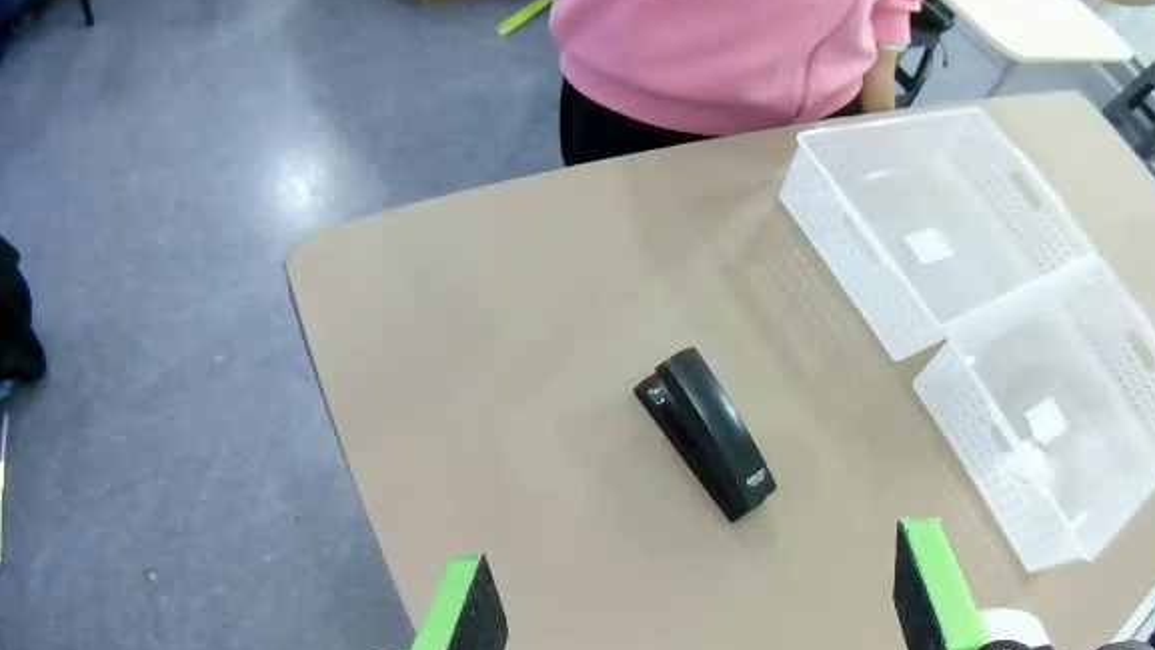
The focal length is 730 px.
How long is the black stapler @ (681, 395) at its longest point? Use a full sentence.
=> In the real world, the longest dimension of the black stapler @ (681, 395) is about 111 mm.
Camera distance of the black stapler @ (681, 395)? Use a full sentence.
=> The depth of the black stapler @ (681, 395) is 470 mm.
